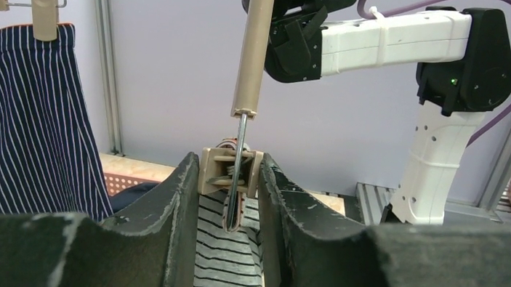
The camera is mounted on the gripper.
On the horizontal axis of the image, the navy garment @ (x=9, y=160) is positioned relative to the gripper on the left.
For the navy garment @ (x=9, y=160) versus the wooden clip @ (x=45, y=11) in the camera frame, the vertical direction is down.
Best lateral move for the gripper to clear the wooden clip @ (x=45, y=11): right.
